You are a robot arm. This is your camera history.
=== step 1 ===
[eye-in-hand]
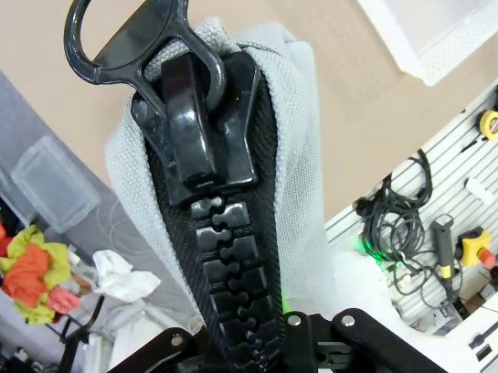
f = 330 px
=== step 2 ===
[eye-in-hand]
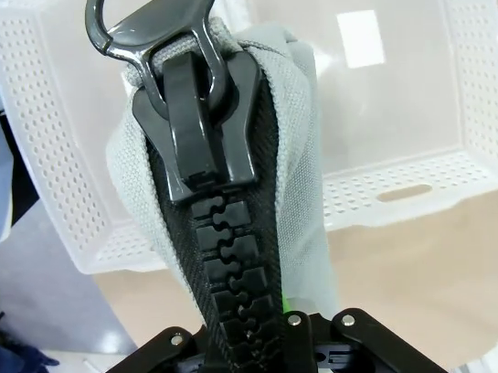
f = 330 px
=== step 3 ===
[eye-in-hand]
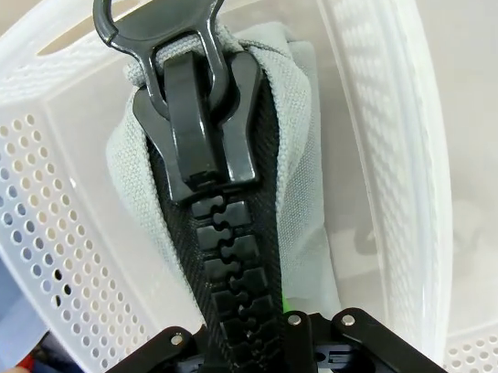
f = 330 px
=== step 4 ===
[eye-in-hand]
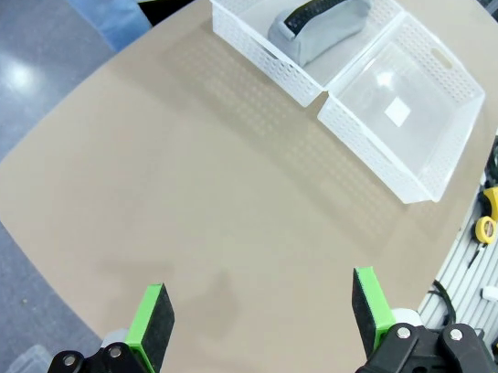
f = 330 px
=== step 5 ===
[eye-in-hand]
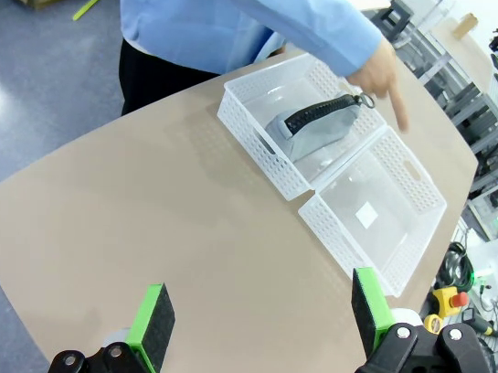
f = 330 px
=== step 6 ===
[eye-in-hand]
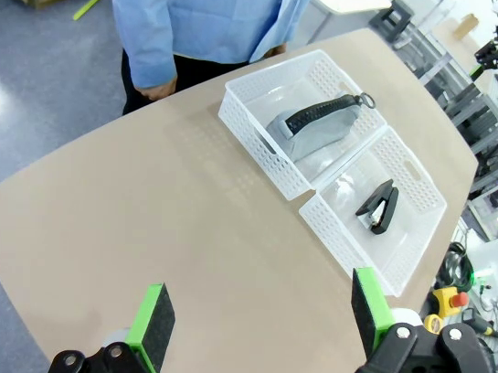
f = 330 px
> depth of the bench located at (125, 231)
16.4 inches
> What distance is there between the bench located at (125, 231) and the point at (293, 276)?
10.0 inches
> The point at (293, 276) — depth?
19.3 inches
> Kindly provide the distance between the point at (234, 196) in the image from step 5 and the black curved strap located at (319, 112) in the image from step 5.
7.9 inches
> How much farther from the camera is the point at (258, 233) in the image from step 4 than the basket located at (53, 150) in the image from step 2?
5.4 inches
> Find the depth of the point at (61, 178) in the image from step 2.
11.6 inches
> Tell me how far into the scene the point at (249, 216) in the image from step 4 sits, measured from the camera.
16.8 inches
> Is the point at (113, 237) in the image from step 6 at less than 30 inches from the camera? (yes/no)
yes
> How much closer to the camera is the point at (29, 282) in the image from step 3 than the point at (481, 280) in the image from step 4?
18.6 inches
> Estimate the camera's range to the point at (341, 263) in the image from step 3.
7.8 inches
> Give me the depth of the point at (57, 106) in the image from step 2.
11.6 inches
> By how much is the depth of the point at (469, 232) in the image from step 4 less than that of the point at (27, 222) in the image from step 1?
24.5 inches
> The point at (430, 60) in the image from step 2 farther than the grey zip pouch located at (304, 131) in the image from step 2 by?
6.9 inches
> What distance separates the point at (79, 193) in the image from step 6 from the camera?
16.1 inches
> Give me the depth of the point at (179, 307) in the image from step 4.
15.1 inches
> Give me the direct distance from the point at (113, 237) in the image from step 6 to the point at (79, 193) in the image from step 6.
3.1 inches
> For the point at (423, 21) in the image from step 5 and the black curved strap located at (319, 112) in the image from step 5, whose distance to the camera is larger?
the point at (423, 21) in the image from step 5
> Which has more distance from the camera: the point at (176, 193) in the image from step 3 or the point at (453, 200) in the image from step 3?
the point at (453, 200) in the image from step 3
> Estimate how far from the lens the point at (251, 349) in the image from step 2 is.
3.3 inches
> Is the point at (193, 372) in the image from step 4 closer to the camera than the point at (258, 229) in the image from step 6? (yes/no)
yes
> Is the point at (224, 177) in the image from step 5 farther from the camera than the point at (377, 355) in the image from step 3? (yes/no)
yes
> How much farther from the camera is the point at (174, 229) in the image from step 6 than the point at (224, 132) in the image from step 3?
14.5 inches
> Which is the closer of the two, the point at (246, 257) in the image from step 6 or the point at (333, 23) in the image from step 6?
the point at (246, 257) in the image from step 6
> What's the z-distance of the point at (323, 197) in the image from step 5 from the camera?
22.7 inches
